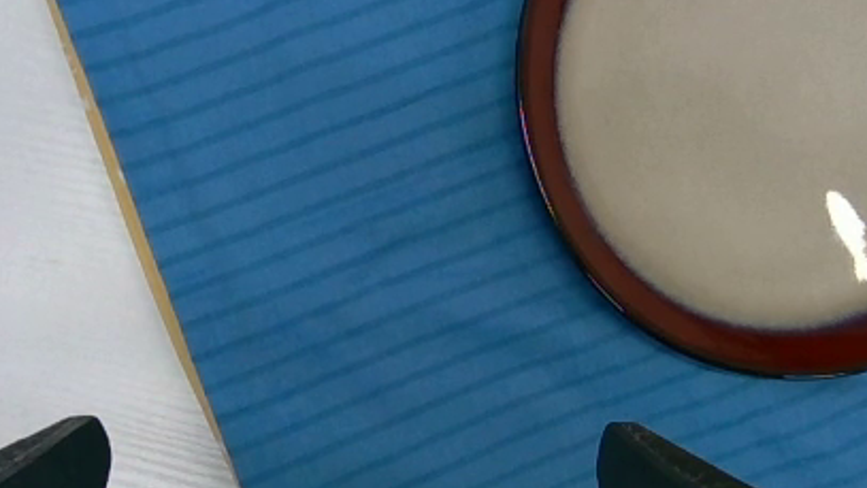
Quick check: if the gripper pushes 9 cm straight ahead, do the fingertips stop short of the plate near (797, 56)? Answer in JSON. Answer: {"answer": true}
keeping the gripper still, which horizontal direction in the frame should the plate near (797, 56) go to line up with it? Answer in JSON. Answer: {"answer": "left"}
